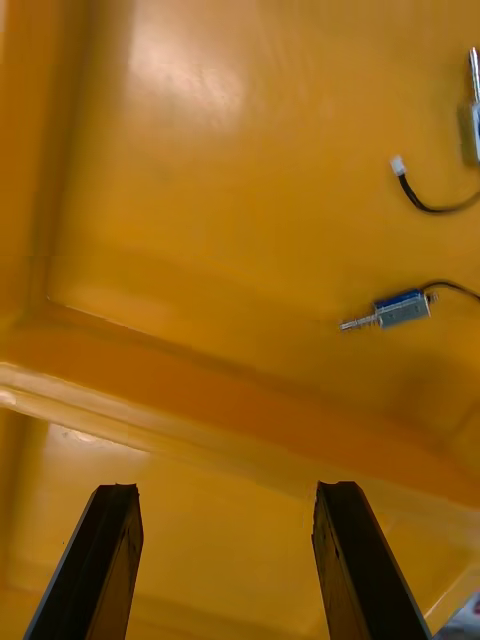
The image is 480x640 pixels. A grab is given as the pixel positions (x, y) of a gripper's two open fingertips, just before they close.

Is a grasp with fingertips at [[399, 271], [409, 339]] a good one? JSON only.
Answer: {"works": true}

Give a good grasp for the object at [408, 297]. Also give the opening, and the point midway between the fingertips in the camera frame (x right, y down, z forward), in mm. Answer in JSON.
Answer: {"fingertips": [[391, 280], [404, 333]], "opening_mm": 38, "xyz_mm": [105, -1, 245]}

